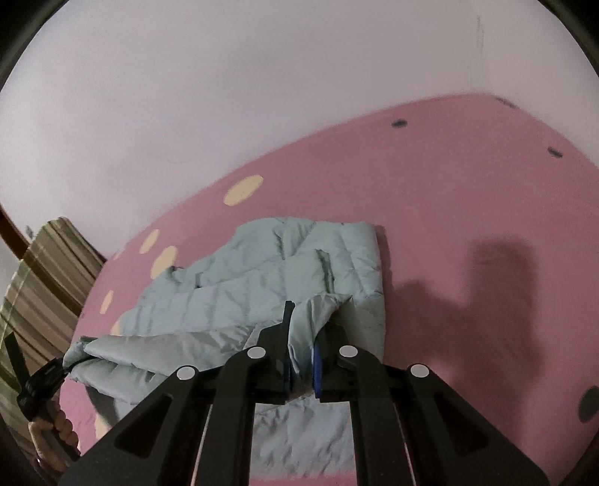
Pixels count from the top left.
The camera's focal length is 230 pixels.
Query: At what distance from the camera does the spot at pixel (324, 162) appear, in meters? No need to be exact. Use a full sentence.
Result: Along the camera's viewing axis, the spot at pixel (324, 162) is 0.43 m out.
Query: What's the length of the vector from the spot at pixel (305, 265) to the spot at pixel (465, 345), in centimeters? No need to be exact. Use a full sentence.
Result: The vector from the spot at pixel (305, 265) to the spot at pixel (465, 345) has a length of 19 cm.
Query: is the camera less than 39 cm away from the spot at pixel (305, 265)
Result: Yes
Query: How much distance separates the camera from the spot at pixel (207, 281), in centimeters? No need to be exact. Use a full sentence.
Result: The distance from the camera to the spot at pixel (207, 281) is 33 cm.
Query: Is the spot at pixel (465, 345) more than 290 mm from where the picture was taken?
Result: No
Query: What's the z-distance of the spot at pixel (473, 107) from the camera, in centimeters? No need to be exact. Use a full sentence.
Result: The spot at pixel (473, 107) appears at a camera distance of 35 cm.
